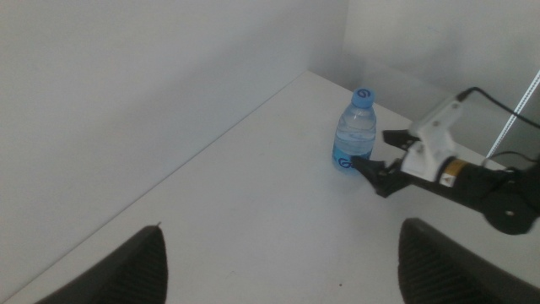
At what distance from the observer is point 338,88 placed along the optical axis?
2.756 ft

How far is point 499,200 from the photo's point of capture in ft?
1.424

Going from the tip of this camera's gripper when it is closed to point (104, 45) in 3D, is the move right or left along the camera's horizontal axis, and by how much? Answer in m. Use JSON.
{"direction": "left", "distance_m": 0.208}

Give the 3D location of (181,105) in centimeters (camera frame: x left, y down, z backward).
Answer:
(14.7, -7.7, -63.8)

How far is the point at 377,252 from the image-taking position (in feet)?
1.905

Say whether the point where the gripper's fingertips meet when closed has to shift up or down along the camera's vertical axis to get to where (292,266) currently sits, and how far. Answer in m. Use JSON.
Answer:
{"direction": "down", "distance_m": 0.142}

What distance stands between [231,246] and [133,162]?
0.209m

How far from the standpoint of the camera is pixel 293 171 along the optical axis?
69.9cm

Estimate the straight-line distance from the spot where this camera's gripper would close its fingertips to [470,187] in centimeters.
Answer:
41.6

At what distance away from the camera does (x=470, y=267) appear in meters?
0.086

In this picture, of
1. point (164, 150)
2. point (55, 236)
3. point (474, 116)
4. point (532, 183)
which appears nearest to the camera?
point (532, 183)

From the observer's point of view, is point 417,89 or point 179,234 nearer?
point 179,234

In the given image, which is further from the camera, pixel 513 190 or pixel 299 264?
pixel 299 264

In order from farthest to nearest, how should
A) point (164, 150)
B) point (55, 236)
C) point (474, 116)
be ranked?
1. point (474, 116)
2. point (164, 150)
3. point (55, 236)

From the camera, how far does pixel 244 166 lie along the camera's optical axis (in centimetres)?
71.7

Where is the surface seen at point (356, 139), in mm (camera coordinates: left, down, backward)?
(-135, -19, -594)

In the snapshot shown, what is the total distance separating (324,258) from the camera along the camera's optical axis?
58.2 centimetres

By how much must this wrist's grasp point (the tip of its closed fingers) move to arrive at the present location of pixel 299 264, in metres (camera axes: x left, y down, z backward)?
(-0.042, 0.139, -0.460)

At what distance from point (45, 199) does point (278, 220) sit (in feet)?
1.124

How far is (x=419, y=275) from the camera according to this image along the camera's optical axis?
10.4 centimetres

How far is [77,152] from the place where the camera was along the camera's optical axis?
52.9 centimetres

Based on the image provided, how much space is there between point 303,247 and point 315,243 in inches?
0.78

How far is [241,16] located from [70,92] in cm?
29.9

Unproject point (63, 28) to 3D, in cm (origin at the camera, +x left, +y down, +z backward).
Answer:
(22.8, -13.7, -42.5)

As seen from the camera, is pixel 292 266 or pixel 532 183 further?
pixel 292 266

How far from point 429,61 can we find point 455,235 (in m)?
0.389

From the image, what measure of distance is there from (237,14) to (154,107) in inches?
7.96
